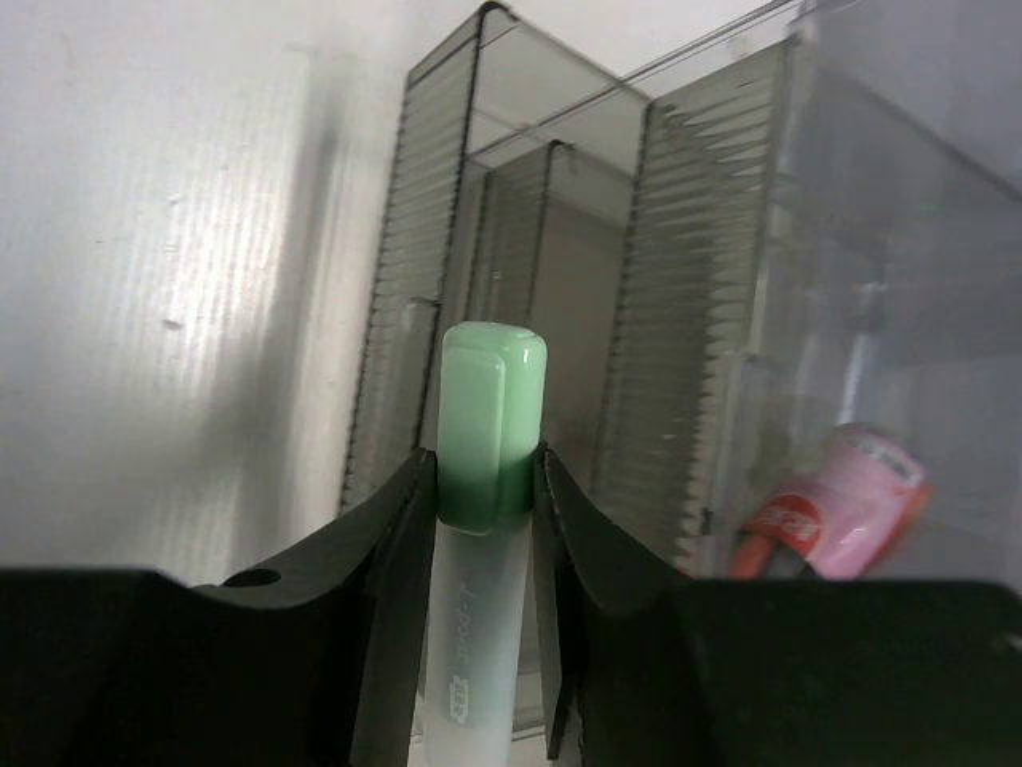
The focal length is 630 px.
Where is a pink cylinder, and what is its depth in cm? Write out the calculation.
Location: (842, 508)
Opposite edges: (787, 482), (873, 566)
Size in the image = √((873 − 787)² + (566 − 482)²) = 120 px
Actual size ≈ 4.0 cm
Distance = focal length × actual size / size in the image = 630 × 4.0 / 120 = 21.0 cm
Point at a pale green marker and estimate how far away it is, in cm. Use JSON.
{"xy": [489, 419], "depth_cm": 13.1}
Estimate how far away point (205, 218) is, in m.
0.23
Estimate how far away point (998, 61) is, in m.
0.19
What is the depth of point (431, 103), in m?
0.19
